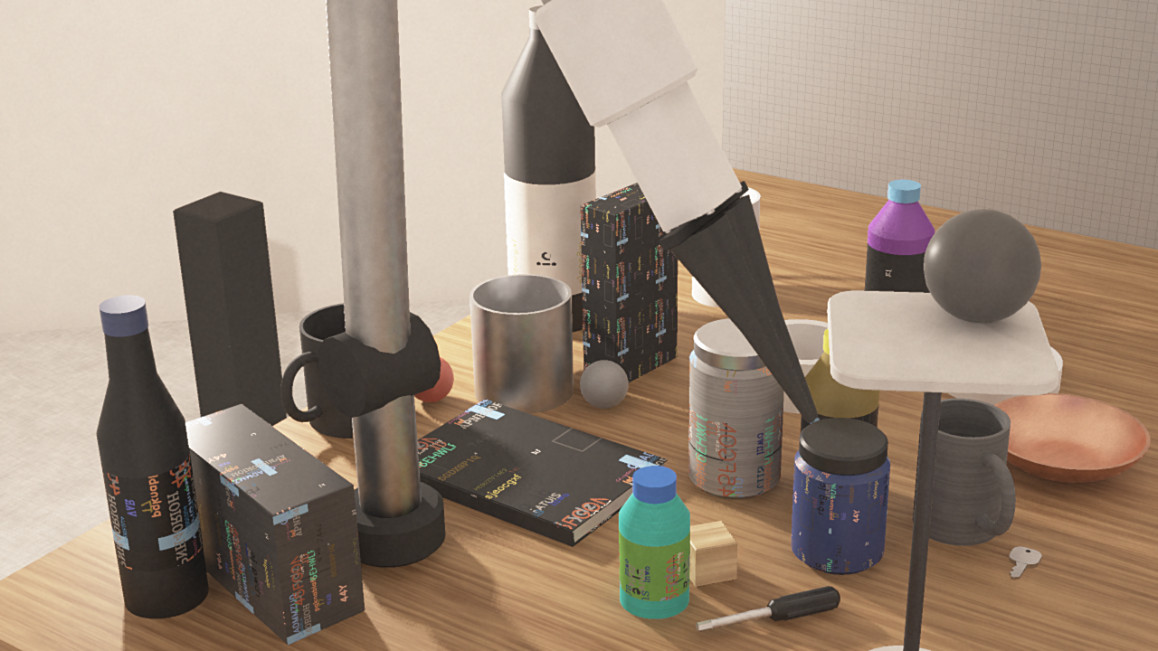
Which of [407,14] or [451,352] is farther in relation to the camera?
[407,14]

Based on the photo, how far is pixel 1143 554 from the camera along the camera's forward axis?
3.815 ft

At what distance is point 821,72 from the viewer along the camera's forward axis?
6.106ft

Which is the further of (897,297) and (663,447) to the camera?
(663,447)

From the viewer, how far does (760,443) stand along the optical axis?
1.222 meters

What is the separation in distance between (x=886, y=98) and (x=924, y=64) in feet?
0.207

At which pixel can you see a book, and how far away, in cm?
(530, 470), 126.4 cm

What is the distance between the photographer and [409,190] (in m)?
3.666

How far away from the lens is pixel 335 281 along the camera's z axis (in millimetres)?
3734

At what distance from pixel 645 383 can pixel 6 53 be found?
245.6 cm

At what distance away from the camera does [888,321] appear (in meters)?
0.930

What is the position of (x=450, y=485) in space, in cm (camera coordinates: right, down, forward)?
(-10.3, 12.7, 124.7)

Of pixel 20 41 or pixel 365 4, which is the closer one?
pixel 365 4

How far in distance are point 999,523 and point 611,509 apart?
0.293 metres

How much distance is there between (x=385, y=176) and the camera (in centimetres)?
105.0

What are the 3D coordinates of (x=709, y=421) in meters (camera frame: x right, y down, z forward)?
(0.102, 0.075, 1.219)

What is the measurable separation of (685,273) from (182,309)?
2.295 metres

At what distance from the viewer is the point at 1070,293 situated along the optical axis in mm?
1603
